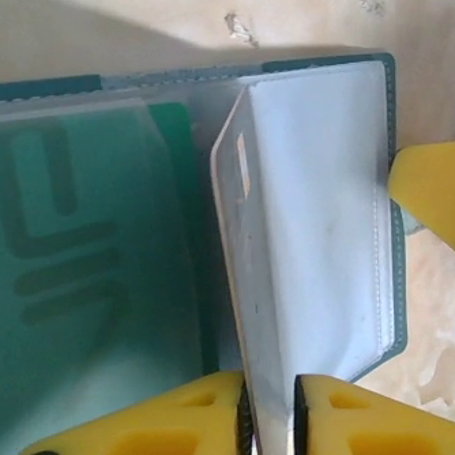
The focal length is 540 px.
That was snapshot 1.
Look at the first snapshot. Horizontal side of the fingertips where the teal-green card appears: left
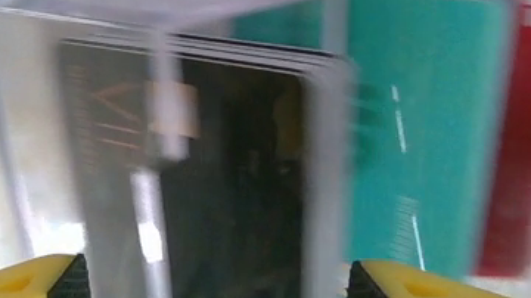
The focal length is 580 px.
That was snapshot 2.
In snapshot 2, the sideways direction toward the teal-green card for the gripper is right.
